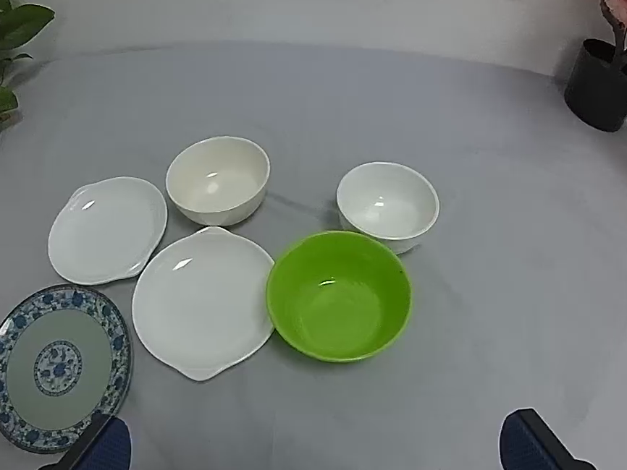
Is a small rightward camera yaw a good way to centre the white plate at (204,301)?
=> no
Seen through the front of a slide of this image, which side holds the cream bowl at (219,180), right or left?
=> left
